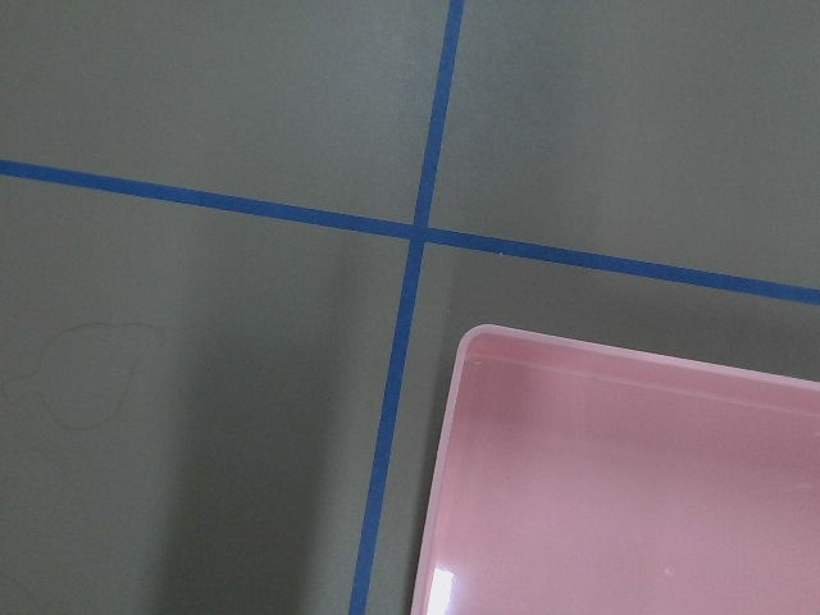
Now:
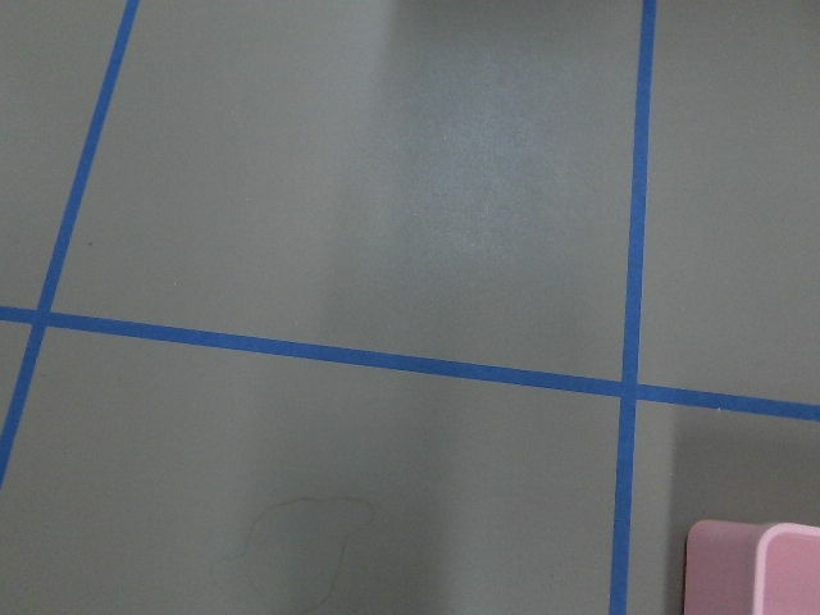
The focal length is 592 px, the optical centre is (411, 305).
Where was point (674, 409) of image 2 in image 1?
[459, 252]
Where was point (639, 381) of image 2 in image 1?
[429, 224]
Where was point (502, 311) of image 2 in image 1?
[305, 153]
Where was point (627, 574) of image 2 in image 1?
[397, 399]
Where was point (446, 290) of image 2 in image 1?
[251, 129]
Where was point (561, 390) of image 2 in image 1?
[355, 230]
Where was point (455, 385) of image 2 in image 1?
[252, 222]
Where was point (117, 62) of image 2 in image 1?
out of view
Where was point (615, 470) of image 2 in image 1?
[397, 306]
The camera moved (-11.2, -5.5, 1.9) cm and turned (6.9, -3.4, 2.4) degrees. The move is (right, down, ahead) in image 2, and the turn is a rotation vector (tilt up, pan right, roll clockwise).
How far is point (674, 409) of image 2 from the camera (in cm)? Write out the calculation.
Match in image 1: (459, 252)
Lens distortion: small
Without the rotation = (459, 252) rotated by (-6.9, 3.4, -2.4) degrees = (494, 321)
Parallax in x = 494 − 674 = -180 px
Pixels from centre = 494 − 411 = 83 px
Depth = (focal length × move right − pixels from centre × move ahead) / parallax = (592 × (-11.2) − 83 × 1.9) / (-180) = (-6630.4 − 157.7) / (-180) = -6788.1 / (-180) = 37.7 cm
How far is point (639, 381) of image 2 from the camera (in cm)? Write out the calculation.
Match in image 1: (429, 224)
Lens distortion: small
Without the rotation = (429, 224) rotated by (-6.9, 3.4, -2.4) degrees = (462, 294)
Parallax in x = 462 − 639 = -177 px
Pixels from centre = 462 − 411 = 51 px
Depth = (focal length × move right − pixels from centre × move ahead) / parallax = (592 × (-11.2) − 51 × 1.9) / (-177) = (-6630.4 − 96.9) / (-177) = -6727.3 / (-177) = 38.0 cm
